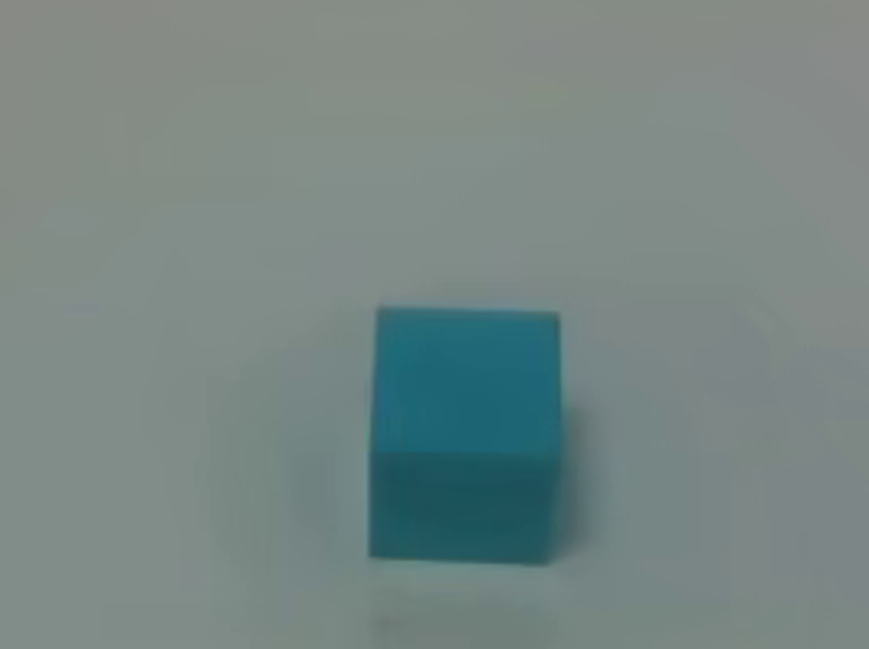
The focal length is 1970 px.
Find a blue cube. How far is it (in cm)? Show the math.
Position in the image: (467, 424)
Opposite edges: (467, 313), (467, 562)
Span in the image = 562 - 313 = 249 px
Actual span ≈ 5.4 cm
Depth = focal length · actual span / span in the image = 1970 · 5.4 / 249 = 42.7 cm
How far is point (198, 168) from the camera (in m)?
0.52
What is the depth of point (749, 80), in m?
0.53
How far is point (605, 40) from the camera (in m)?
0.55
